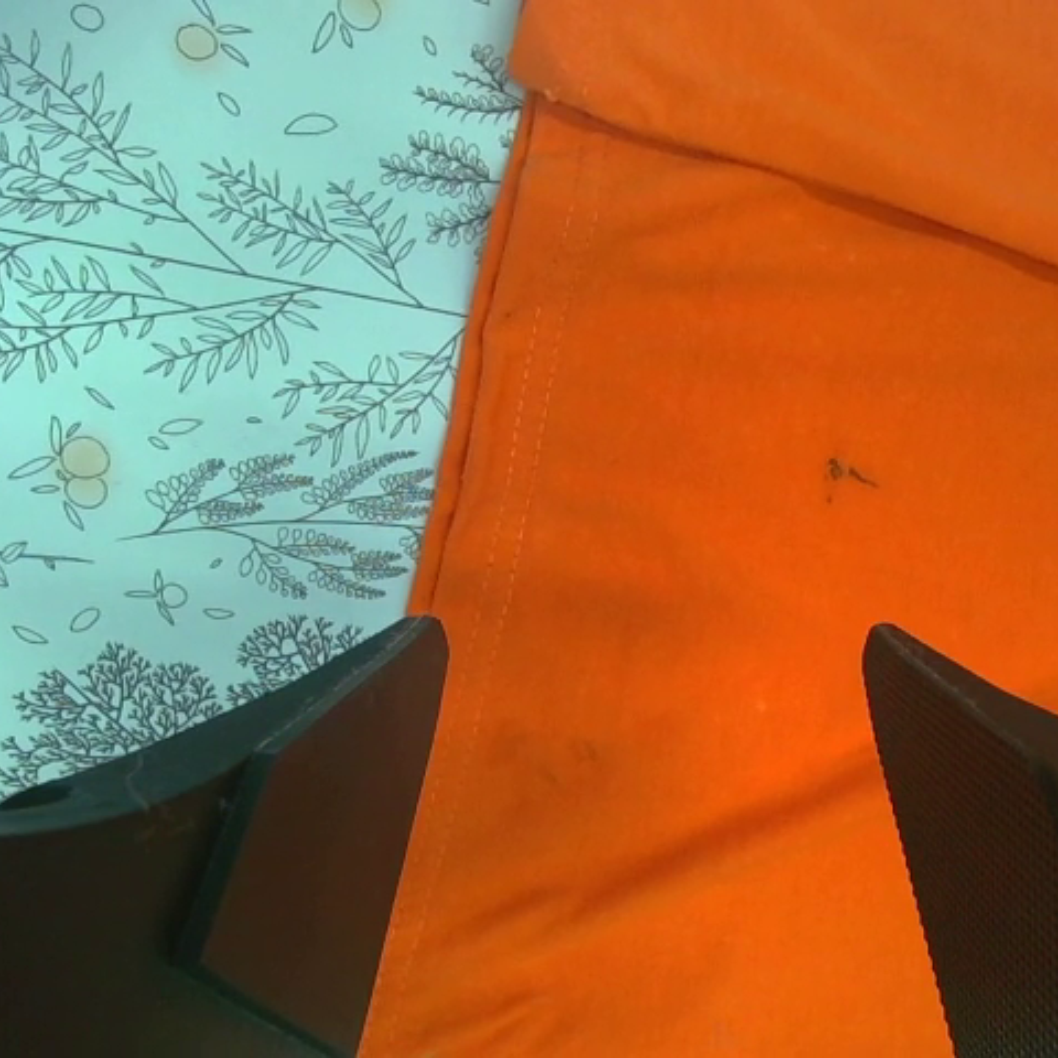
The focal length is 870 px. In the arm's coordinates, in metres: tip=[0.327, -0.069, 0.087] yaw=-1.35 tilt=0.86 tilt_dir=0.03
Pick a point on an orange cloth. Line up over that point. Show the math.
Orange cloth: pixel (776, 413)
Spot straight below the gripper: (591, 596)
Offset right in the picture ≈ 0.047 m
Offset up in the picture ≈ 0.047 m
Picture right, in the arm's axes = (cos(yaw), sin(yaw)) = (cos(-1.35), sin(-1.35)) = (0.219, -0.976)
Picture up, in the arm's axes = (-sin(yaw), cos(yaw)) = (0.976, 0.219)
Move = offset right × picture right + offset up × picture up = 0.047 × (0.219, -0.976) + 0.047 × (0.976, 0.219) = (0.056, -0.036) m
Goal = tip + move = (0.327, -0.069) + (0.056, -0.036) = (0.383, -0.105) m
Distance to move = √(0.056² + (-0.036)²) = 0.067 m
Lined up before moving (within 0.02 m)? 0.067 ≥ 0.02, so no
